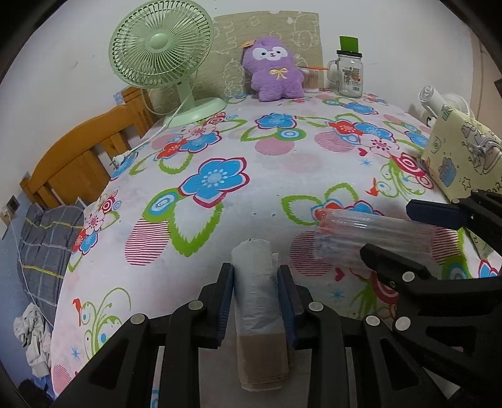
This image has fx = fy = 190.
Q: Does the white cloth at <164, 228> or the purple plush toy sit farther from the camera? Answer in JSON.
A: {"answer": "purple plush toy"}
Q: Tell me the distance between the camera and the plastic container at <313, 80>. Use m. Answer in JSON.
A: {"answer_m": 0.421}
